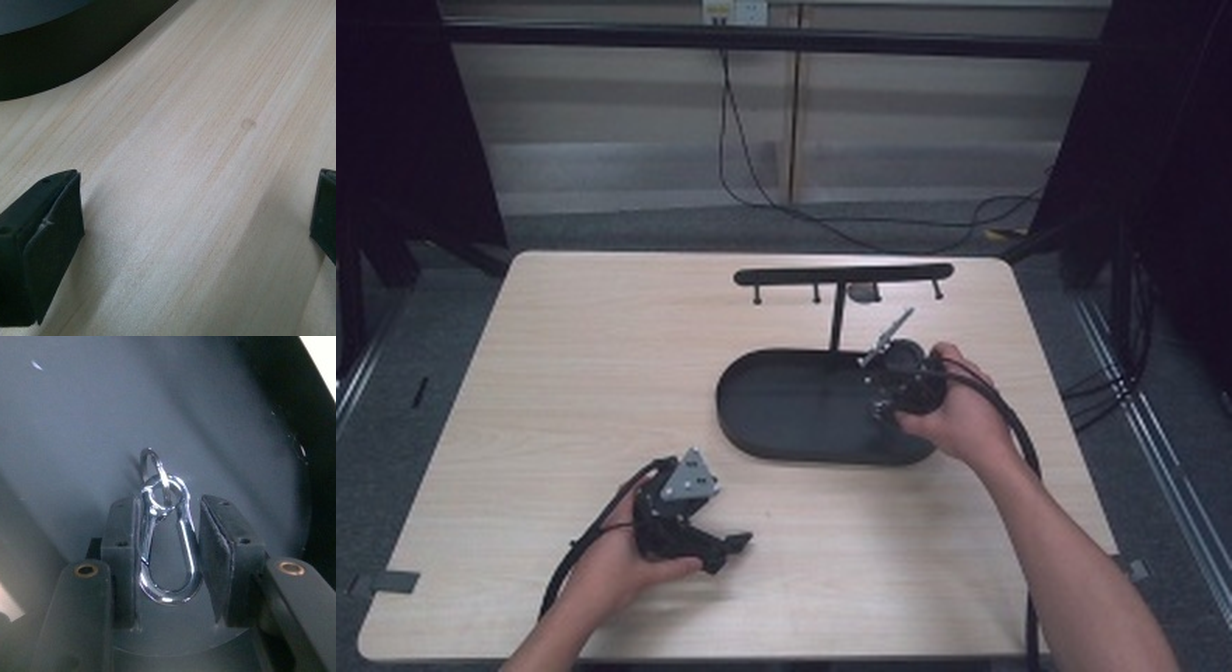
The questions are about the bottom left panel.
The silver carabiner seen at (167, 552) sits 140 mm from the camera.
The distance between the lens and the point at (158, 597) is 123 mm.
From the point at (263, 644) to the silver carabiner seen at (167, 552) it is 73 mm.
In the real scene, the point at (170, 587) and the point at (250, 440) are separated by 85 mm, point to point.
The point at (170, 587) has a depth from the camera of 141 mm.
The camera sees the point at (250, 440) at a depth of 161 mm.
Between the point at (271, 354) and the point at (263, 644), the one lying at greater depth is the point at (271, 354).
